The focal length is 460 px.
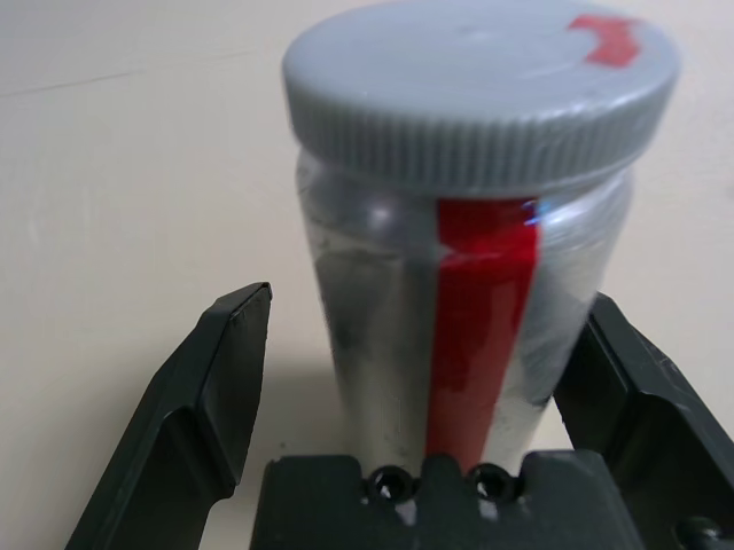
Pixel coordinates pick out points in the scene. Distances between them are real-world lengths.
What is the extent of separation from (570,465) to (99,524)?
0.064m

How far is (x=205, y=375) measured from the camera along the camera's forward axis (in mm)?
82

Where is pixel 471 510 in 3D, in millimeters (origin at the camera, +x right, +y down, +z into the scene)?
(13, 30, 57)

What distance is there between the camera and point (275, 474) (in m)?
0.062

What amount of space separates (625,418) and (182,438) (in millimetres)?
76

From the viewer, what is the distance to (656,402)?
0.241ft

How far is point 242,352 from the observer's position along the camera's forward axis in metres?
0.101

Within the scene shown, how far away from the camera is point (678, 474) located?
0.228 feet

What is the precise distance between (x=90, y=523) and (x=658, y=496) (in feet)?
0.279

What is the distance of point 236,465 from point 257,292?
0.042 metres

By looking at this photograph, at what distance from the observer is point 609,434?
81 mm

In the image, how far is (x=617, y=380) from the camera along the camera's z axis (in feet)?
0.259

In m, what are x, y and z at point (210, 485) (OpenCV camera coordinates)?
(-0.030, 0.039, 0.085)

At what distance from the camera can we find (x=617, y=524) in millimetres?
55

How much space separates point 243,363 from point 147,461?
0.112 feet

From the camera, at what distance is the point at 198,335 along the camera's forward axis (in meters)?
0.092

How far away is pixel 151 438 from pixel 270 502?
0.024m

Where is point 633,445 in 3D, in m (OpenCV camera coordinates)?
(0.046, 0.029, 0.078)
